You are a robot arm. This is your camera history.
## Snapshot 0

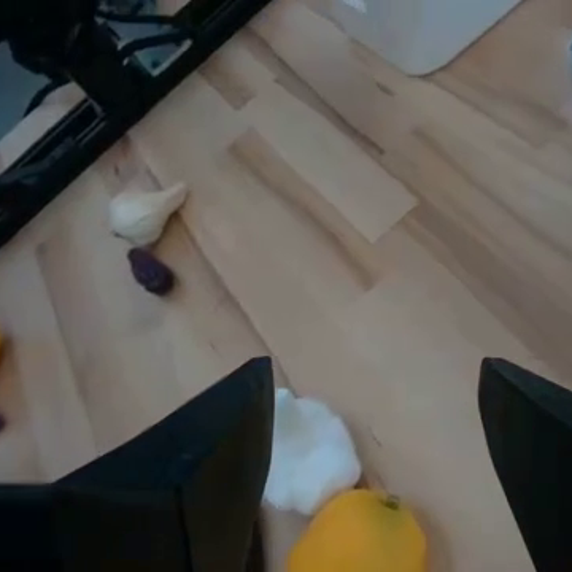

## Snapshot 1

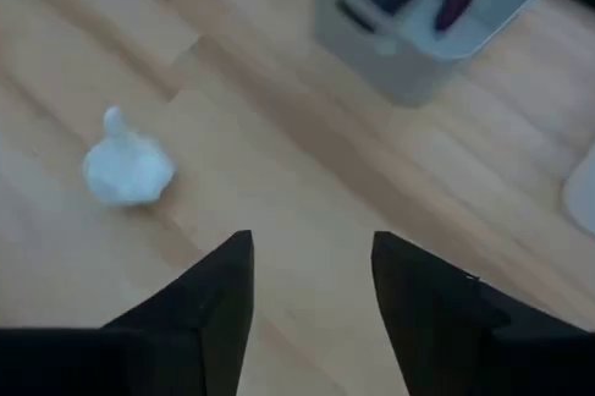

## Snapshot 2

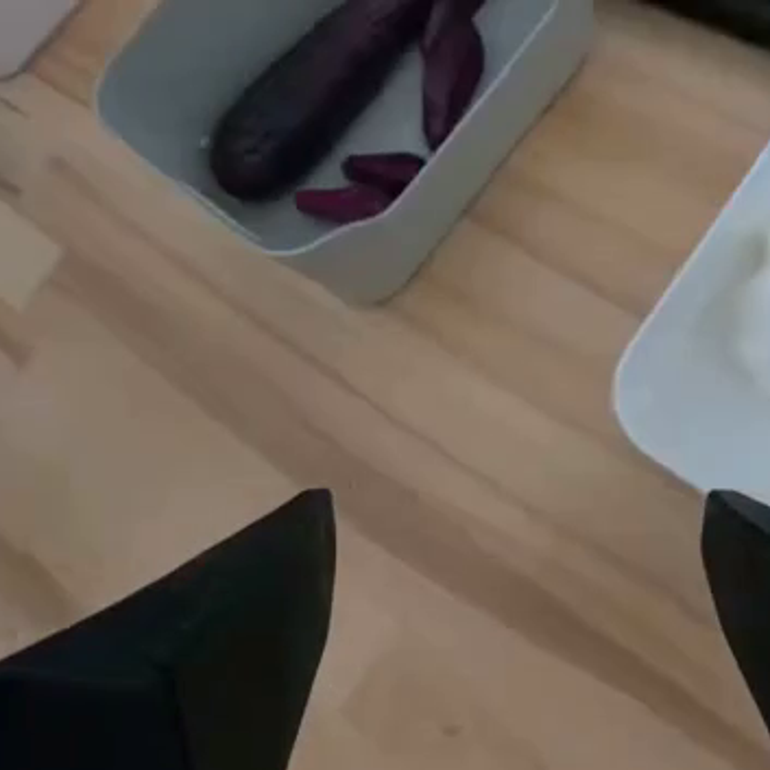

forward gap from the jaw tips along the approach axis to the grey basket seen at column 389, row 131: 268 mm.
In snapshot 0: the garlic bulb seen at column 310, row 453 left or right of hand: Left.
